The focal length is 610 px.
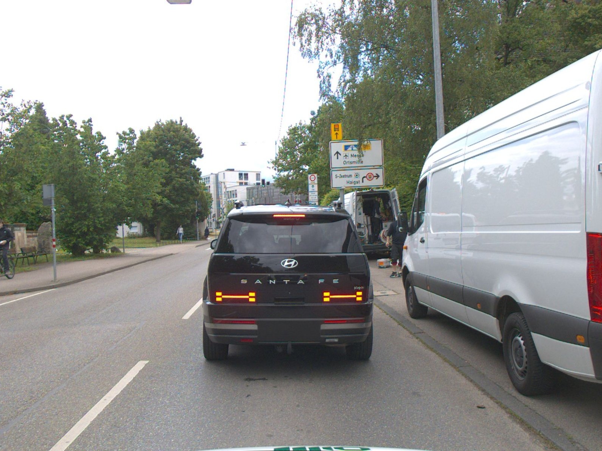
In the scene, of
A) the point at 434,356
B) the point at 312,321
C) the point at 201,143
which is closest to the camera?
the point at 312,321

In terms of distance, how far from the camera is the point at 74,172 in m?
31.3

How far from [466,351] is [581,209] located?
3.19m

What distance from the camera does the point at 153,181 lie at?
115ft

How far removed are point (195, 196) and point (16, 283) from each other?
42.4m

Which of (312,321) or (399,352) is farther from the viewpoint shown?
(399,352)

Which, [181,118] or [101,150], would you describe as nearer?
[101,150]

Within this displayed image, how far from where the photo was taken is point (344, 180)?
906 inches

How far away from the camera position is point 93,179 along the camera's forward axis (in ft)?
102

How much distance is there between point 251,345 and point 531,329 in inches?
131

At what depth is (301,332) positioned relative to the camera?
605cm

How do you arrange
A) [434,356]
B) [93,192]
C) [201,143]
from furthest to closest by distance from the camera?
[201,143] > [93,192] > [434,356]

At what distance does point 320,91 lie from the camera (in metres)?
23.5

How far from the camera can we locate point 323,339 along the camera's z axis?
19.6ft

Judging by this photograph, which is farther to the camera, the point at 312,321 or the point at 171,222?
the point at 171,222

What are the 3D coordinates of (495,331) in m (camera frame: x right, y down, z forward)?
(1.97, 1.03, 6.19)

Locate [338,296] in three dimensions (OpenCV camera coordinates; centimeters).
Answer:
(37, 68, 608)

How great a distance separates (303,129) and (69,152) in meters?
35.9

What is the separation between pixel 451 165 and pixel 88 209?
2753 centimetres

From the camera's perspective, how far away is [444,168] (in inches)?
308

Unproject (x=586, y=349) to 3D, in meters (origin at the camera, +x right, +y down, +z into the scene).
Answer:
(2.01, 0.83, 4.32)

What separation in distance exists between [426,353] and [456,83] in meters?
13.6

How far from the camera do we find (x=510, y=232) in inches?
217
